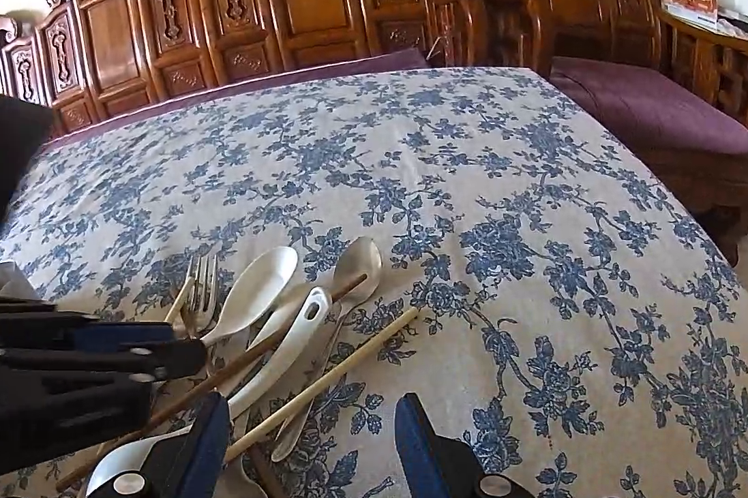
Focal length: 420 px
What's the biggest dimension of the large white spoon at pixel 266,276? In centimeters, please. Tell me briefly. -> About 7.1 cm.
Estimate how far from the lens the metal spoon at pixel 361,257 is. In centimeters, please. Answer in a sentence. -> The camera is 25.4 cm from the metal spoon at pixel 361,257.
